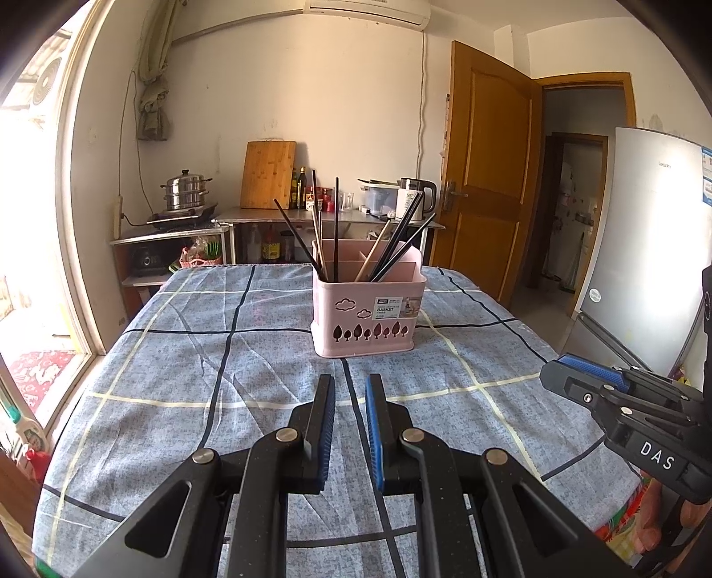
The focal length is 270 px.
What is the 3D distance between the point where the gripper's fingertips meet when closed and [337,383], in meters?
0.201

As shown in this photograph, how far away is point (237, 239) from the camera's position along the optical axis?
1302mm

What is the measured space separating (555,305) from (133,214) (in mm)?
3898

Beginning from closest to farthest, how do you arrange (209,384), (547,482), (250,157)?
(547,482)
(209,384)
(250,157)

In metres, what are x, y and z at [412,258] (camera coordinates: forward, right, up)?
(0.395, 0.089, 0.078)

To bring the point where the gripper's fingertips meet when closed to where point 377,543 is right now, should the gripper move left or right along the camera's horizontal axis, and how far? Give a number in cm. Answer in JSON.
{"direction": "right", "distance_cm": 2.0}

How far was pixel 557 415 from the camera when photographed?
27.2 cm

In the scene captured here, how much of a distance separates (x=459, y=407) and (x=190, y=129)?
195.5 centimetres

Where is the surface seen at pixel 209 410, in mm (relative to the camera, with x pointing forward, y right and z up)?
(258, -157, -109)

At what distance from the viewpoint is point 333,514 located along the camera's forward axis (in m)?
0.178

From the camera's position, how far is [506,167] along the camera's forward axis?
53.74 inches

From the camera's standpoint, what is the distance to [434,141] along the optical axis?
1.562m

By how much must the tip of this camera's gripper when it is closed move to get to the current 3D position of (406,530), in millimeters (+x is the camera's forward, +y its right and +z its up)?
(37, 44, -144)

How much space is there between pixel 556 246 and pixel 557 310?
1.006 metres

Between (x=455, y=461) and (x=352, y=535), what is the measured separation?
0.163 m

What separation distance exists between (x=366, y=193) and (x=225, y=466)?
5.453ft

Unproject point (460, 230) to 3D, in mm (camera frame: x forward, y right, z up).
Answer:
(1525, 658, 495)

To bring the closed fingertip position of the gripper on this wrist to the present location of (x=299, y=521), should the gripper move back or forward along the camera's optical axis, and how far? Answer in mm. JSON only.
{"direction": "forward", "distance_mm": 38}

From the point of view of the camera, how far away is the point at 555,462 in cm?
20.9

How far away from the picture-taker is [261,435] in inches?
9.53

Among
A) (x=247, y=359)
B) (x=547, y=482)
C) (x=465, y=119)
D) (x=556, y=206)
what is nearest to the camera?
(x=547, y=482)

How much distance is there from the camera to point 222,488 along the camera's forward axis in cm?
6.2

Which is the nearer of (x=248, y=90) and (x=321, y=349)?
(x=321, y=349)

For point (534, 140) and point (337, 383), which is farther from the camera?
point (534, 140)

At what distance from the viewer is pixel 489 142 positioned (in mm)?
1273

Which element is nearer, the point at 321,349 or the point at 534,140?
the point at 321,349

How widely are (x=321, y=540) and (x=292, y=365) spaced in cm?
22.1
